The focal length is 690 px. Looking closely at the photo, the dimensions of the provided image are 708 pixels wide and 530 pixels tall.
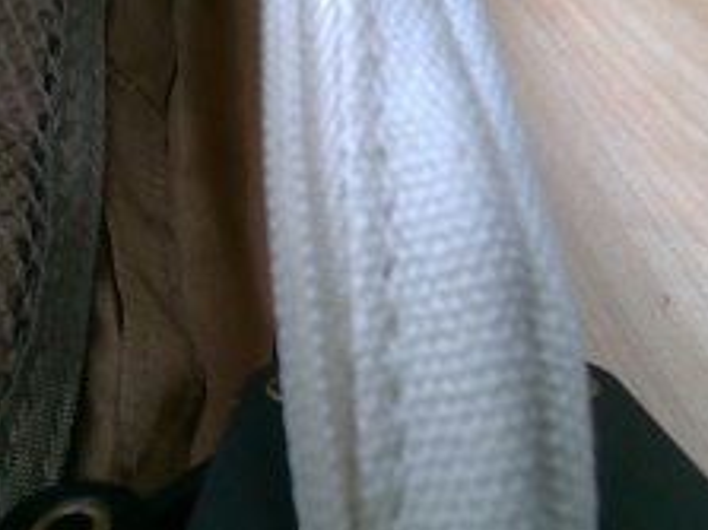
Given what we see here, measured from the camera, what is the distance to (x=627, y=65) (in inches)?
6.81

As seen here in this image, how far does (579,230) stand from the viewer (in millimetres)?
158

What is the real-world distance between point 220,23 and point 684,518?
0.160 metres

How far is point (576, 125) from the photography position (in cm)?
16.8

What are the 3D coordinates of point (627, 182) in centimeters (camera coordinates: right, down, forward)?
(6.3, -1.9, 16.1)

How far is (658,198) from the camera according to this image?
0.158 m

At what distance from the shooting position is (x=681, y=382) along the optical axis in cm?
14.2

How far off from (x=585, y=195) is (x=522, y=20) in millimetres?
55

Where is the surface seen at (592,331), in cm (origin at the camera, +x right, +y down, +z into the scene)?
(5.0, 1.4, 14.8)

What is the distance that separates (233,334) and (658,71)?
0.401 feet

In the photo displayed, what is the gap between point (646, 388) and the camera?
0.143 metres

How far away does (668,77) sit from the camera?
0.169 metres

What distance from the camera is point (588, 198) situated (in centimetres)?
16.1

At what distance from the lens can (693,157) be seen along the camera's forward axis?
160mm

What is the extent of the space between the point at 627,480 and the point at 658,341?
0.095m

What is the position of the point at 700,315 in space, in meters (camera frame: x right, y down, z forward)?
(0.072, 0.010, 0.146)
